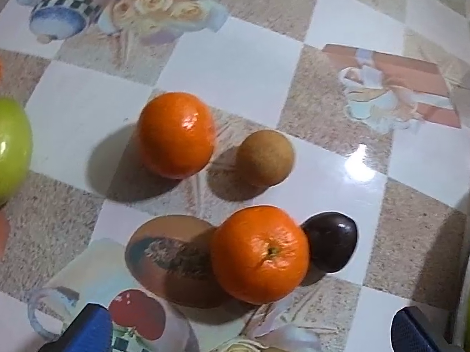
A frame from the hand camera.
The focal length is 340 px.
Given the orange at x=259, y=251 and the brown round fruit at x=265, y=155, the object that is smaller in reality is the brown round fruit.
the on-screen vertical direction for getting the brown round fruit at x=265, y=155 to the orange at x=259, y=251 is down
